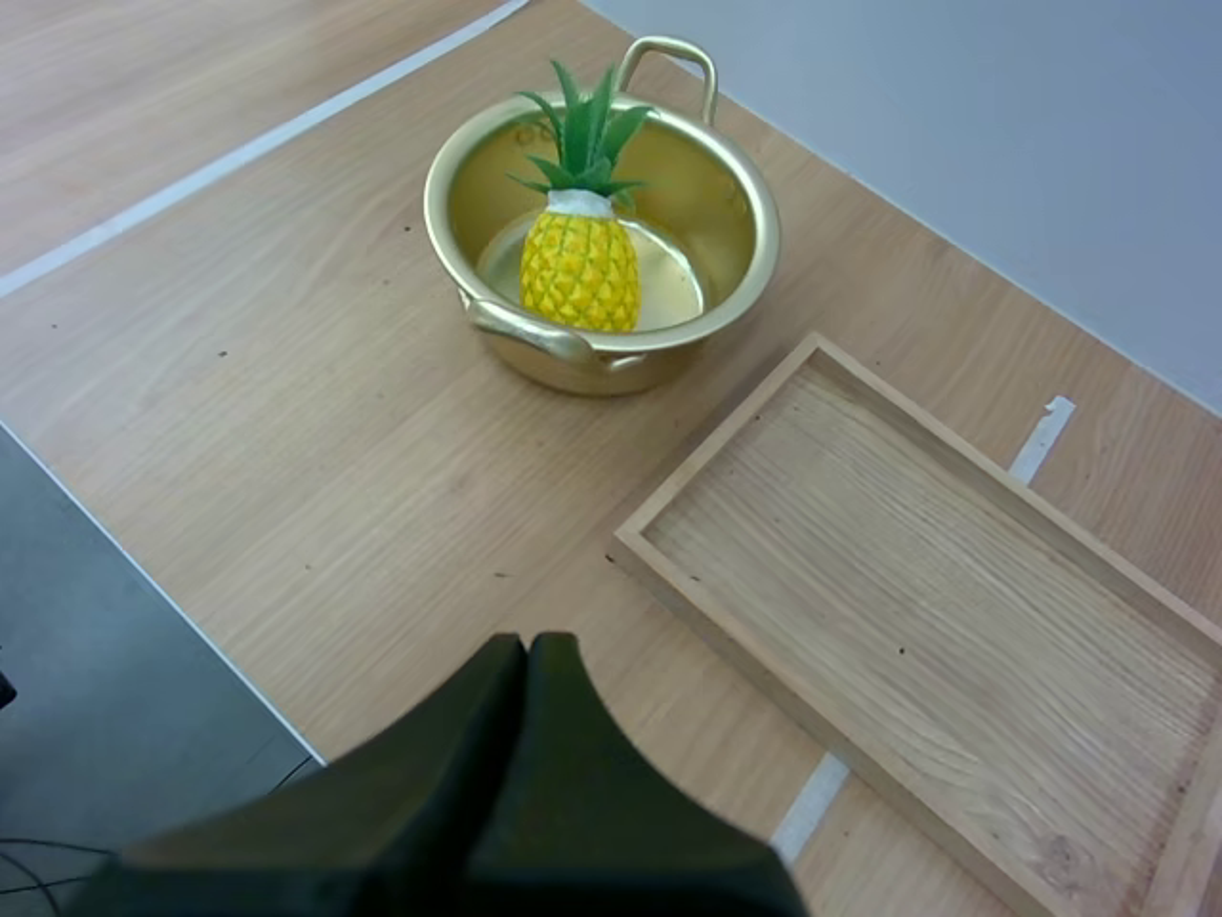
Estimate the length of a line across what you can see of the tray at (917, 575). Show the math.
Physical size ≈ 25.3 cm
Edge pixels: (723, 429), (1182, 826)
Size in the image = √((1182 − 723)² + (826 − 429)²) = 607 px
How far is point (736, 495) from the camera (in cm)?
35.2
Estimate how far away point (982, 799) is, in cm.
30.1
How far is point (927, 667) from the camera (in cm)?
32.4
